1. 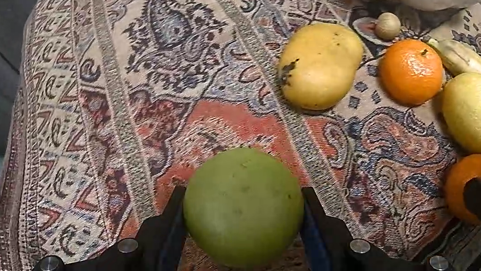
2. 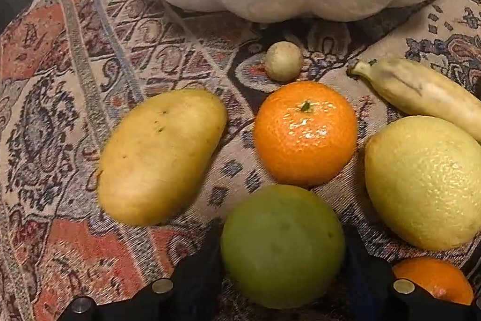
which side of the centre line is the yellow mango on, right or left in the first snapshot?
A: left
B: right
B
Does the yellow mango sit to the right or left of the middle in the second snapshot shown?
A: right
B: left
B
